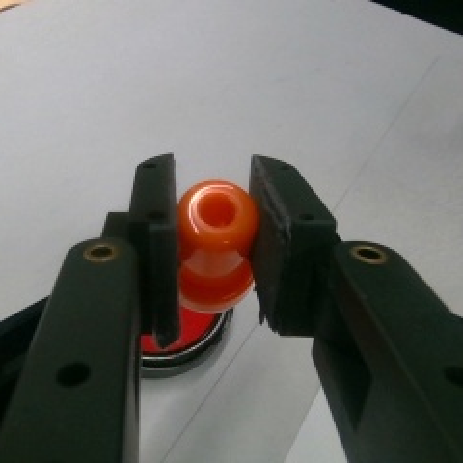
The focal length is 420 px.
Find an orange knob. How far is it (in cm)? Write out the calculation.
Location: (215, 207)
Edges: (217, 182), (217, 311)
Size in pixels = 311 - 182 = 129 px
Physical size ~ 3.3 cm
Distance from the camera = focal length * physical size / size in pixels = 420 * 3.3 / 129 = 10.7 cm
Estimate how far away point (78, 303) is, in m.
0.063
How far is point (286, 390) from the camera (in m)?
0.173
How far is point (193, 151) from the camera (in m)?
0.255
